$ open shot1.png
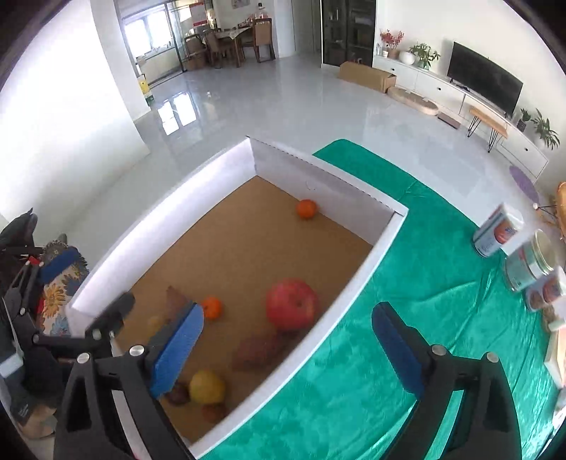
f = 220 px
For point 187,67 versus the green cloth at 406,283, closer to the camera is the green cloth at 406,283.
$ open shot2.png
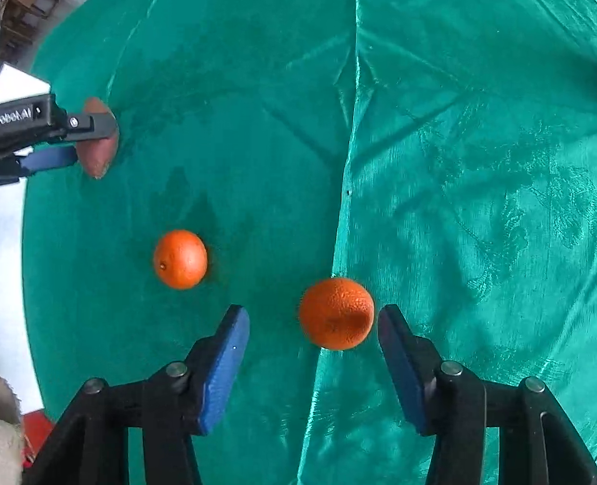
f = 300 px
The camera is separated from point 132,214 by 6.9 inches.
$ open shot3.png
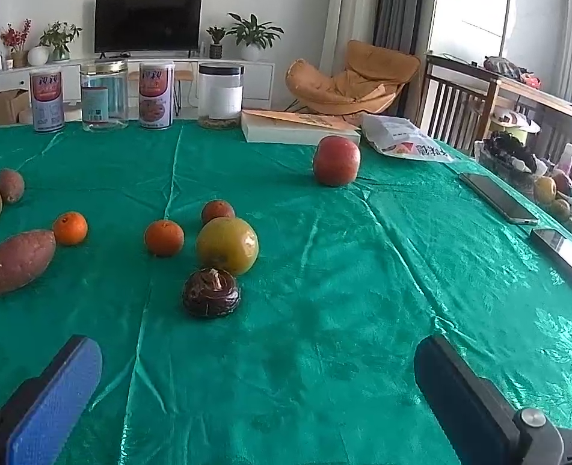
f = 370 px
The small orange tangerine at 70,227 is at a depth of 11.2 inches.
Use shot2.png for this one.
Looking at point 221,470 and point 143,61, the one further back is point 143,61.
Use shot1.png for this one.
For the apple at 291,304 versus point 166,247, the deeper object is point 166,247.
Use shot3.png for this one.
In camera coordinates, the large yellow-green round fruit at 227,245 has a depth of 10.9 inches.
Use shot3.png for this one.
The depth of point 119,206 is 14.5 inches.
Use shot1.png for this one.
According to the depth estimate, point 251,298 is 11.5 inches from the camera.
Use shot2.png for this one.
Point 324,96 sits 5.5 inches from the camera.
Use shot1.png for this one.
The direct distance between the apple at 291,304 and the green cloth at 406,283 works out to 7.1 inches.
